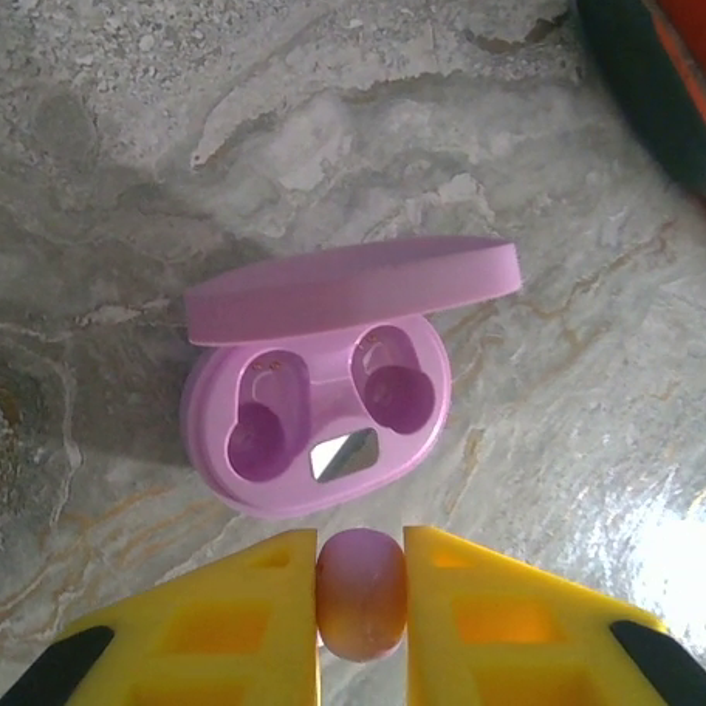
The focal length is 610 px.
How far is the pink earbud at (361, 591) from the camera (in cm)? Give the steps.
True size ≈ 1.8 cm
Edge pixels: (361, 528), (361, 661)
Size in pixels = 661 − 528 = 133 px
Depth = focal length × true size ÷ size in pixels = 610 × 1.8 ÷ 133 = 8.3 cm
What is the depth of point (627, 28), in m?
0.164
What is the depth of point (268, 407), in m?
0.118
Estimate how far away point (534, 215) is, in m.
0.170
